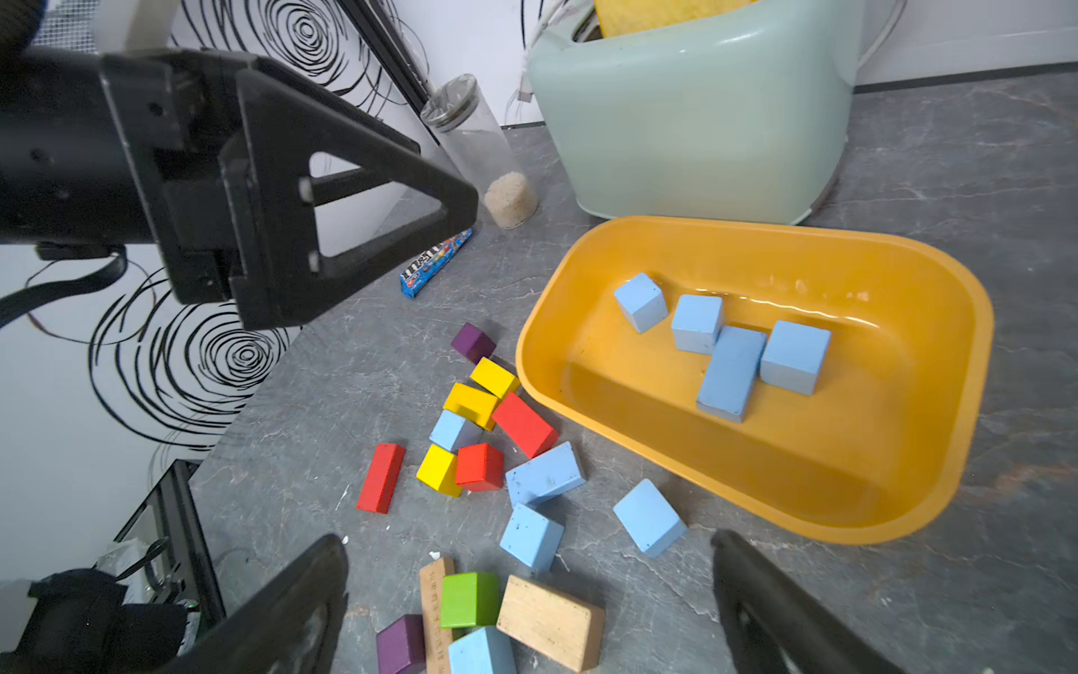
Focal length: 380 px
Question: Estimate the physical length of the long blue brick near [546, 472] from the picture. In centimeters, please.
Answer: around 6.0 centimeters

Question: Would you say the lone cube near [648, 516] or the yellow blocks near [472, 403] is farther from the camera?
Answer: The yellow blocks sits farther back.

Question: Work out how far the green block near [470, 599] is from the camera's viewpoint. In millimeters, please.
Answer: 257 millimeters or so.

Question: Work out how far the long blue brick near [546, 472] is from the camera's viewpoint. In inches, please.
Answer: About 11.5 inches.

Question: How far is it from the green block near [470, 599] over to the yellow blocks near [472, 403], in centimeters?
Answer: Around 15.1 centimeters.

